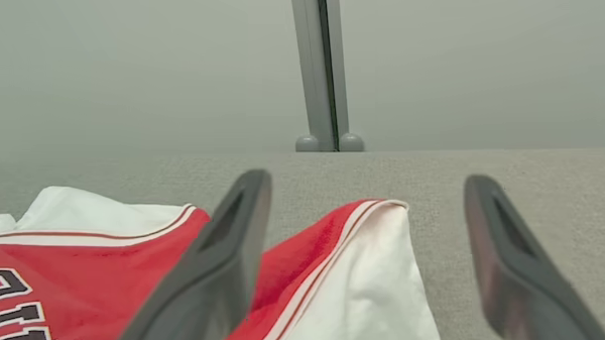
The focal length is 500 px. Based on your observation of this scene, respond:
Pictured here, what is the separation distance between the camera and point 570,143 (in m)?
0.70

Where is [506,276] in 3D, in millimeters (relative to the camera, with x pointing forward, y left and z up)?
(79, -34, -18)

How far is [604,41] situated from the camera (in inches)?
24.38

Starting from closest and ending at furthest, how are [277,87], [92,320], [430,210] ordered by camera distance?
[92,320] → [430,210] → [277,87]

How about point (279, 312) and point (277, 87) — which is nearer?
point (279, 312)

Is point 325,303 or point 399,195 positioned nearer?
point 325,303

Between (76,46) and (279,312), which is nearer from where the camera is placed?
(279,312)

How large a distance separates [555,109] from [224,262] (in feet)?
2.36

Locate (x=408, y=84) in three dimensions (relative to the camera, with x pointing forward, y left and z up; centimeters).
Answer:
(71.8, -15.8, 12.8)

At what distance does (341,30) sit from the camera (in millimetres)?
701

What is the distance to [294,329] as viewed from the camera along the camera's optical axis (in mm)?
229

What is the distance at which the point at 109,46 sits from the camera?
79.2cm

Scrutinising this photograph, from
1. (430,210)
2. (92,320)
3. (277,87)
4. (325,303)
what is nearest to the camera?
(325,303)

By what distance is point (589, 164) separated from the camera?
0.41 metres

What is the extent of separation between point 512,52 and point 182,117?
52.0 cm

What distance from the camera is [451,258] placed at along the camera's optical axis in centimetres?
31.6

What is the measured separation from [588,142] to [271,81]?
48.8cm

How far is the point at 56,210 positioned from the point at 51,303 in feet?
0.43

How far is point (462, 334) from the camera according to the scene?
26.4 centimetres

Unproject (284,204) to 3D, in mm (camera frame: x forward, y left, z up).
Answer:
(401, 13, -27)

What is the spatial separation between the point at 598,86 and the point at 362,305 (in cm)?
60.0

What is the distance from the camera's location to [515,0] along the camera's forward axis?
2.043 ft

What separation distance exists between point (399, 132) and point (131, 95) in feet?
1.41
